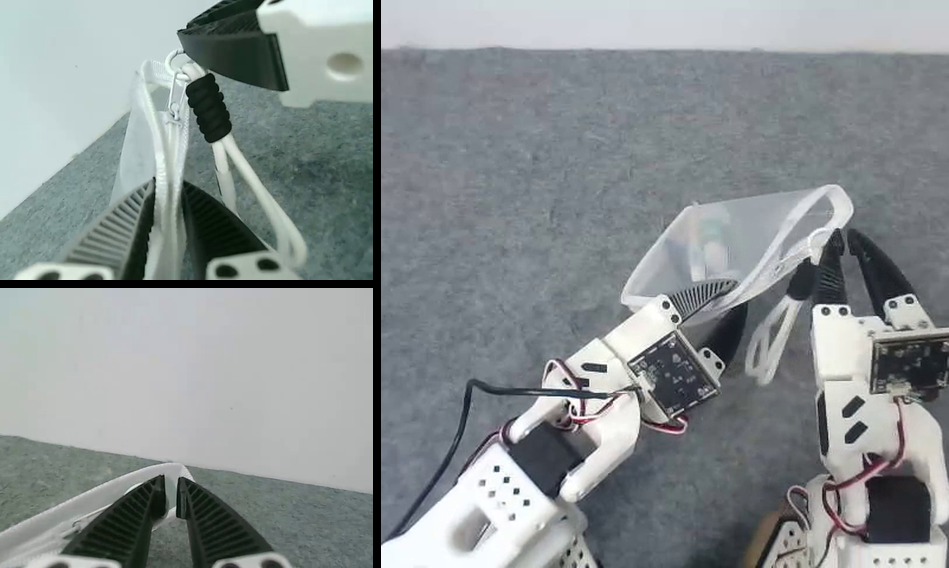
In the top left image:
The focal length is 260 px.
Q1. Distance of point (120,119) from the lens? No need to be exact.
A1. Around 456 millimeters

Q2. Along the viewing direction, how far away is point (203,125)? No need to be exact.
A2. Around 120 millimeters

Q3. From the viewpoint of this shot, is the black wrap located at (207,108) under 230 millimeters away?
A3. Yes

